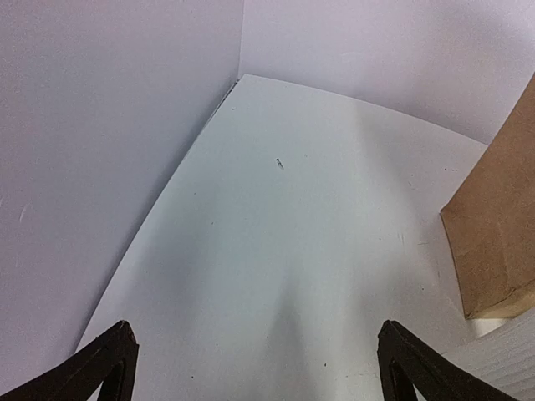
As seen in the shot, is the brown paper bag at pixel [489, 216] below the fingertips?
No.

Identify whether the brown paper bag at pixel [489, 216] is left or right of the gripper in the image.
right

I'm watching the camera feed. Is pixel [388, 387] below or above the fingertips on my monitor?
In the frame, pixel [388, 387] is below the fingertips.

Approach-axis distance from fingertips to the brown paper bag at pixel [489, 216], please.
9.3 centimetres or so.

